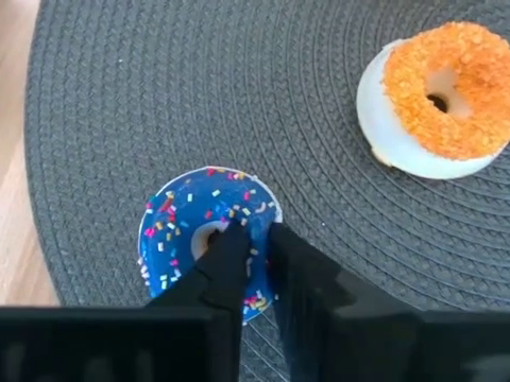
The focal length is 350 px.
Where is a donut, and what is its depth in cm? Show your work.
Position in the image: (442, 91)
Endpoints: (443, 25), (443, 178)
Span in the image = 178 − 25 = 153 px
Physical span ≈ 4.5 cm
Depth = focal length × physical span / span in the image = 350 × 4.5 / 153 = 10.3 cm
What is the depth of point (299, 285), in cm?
7.2
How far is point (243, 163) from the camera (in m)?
0.127
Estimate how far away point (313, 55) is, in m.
0.133
